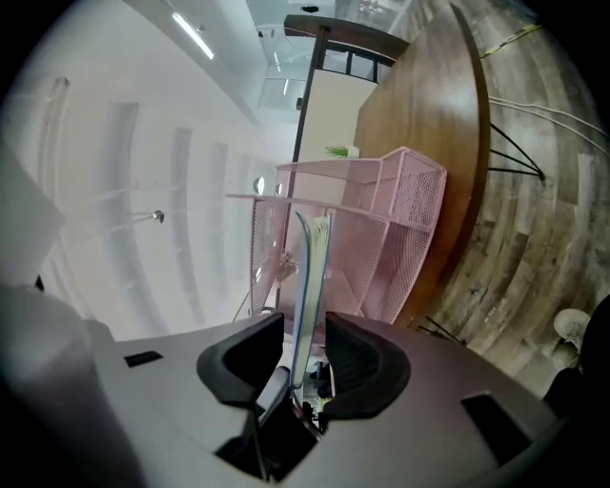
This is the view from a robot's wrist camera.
**Question:** How far are the surface at (348, 113) and the surface at (407, 319) from each other? I need it in millimeters. Just the number.
**Answer:** 831

**Question:** How far are the surface at (397, 309) and the surface at (256, 201) from each other? I need it in millimeters. Just the number.
**Answer:** 267

**Question:** How far are the surface at (398, 306) and the surface at (171, 284) from each other? I need it in millimeters. Just the number.
**Answer:** 3969

**Question:** Which is nearer to the camera, would you say: the surface at (256, 201) or the surface at (407, 319)?
**Answer:** surface at (256, 201)

**Question:** Is the surface at (416, 168) more distant from the camera than 300 mm?
**Answer:** No.

**Question:** In this picture, how far from the camera is the surface at (348, 113)? I need it in millimeters. Just the number.
**Answer:** 544

**Question:** Where along the depth axis is the surface at (398, 306), counting from the camera? I need it in millimeters. Just the number.
**Answer:** 201

